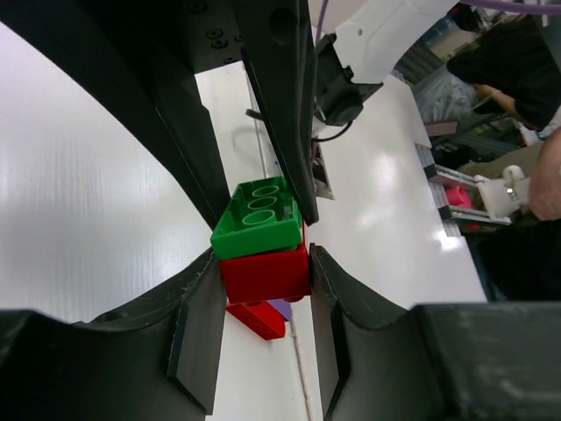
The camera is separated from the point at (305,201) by 138 mm.
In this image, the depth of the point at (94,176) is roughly 313 mm.
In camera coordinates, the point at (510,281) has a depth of 889 mm.
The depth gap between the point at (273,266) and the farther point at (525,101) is 1000 mm.
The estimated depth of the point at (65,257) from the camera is 275 mm.
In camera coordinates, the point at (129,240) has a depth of 313 mm.
